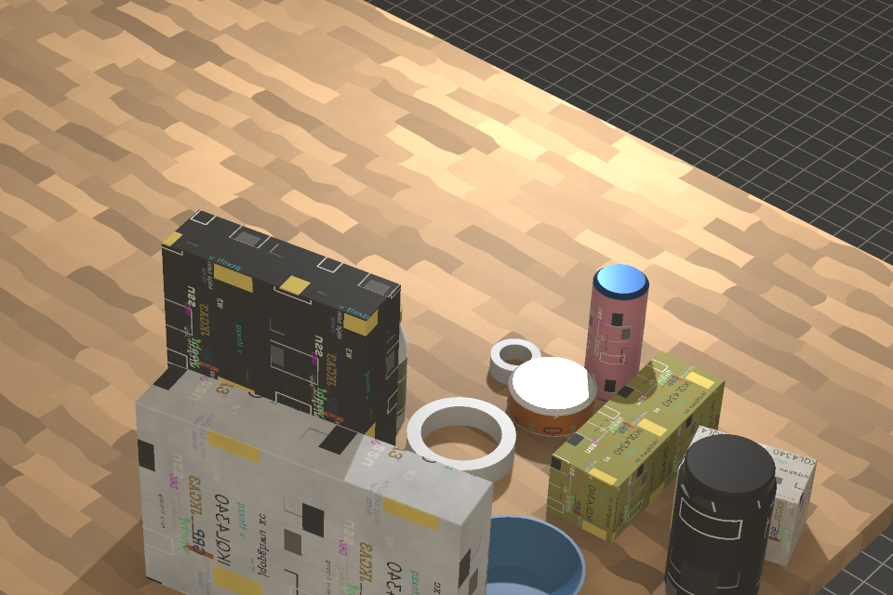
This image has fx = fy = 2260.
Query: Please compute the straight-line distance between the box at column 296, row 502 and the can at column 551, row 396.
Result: About 0.39 m, straight-line.
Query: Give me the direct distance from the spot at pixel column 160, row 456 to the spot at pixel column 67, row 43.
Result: About 0.92 m apart.
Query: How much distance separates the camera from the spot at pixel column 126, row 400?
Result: That's 2.16 m.
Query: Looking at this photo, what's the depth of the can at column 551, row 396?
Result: Its depth is about 2.13 m.
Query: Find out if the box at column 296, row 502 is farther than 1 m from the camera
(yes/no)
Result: Yes.
